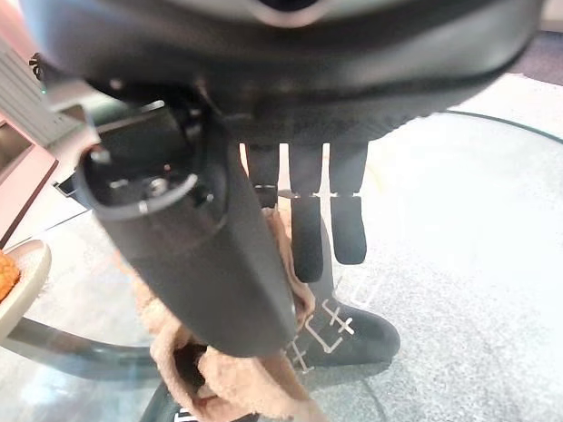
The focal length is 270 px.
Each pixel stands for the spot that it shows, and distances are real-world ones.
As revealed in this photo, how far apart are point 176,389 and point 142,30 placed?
0.135 meters

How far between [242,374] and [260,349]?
30 millimetres

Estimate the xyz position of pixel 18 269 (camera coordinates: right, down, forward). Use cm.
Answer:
(-36.2, 8.1, 37.1)

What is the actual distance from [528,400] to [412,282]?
0.221 metres

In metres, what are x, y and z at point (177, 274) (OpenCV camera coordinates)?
(-0.025, 0.015, 0.065)

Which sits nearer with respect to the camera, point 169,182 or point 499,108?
point 169,182

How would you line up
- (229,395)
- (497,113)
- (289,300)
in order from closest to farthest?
1. (289,300)
2. (229,395)
3. (497,113)

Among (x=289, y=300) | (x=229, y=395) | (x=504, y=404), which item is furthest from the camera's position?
(x=504, y=404)

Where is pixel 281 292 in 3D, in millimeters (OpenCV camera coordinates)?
(0, 26, 87)

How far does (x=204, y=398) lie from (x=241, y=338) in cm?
6.4

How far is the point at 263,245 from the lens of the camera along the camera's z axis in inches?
3.00

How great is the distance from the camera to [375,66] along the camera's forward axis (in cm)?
4.9

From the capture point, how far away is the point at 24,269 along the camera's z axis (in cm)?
37.3

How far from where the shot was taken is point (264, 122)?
0.214 feet

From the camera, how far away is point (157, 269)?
6.2cm

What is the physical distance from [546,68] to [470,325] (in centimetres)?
75.8

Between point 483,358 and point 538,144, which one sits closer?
point 483,358

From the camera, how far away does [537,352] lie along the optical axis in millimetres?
377

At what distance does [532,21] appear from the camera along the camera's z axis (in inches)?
1.79

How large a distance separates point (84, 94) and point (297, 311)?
10.1 centimetres

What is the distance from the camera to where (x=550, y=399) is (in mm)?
340

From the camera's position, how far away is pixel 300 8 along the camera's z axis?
0.139 feet

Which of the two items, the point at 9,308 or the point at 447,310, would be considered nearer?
the point at 9,308
